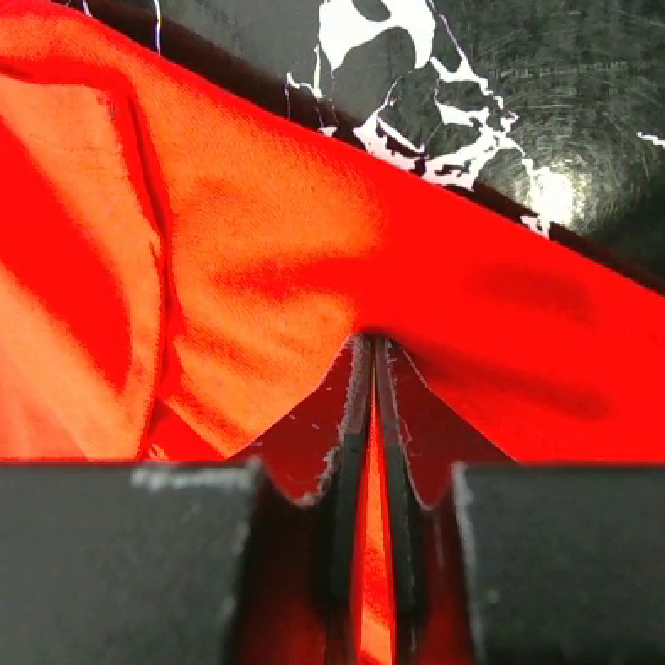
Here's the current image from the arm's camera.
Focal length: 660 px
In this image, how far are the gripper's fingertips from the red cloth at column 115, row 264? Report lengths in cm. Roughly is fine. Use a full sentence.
Distance from the claw tips to the red cloth is estimated at 8 cm.
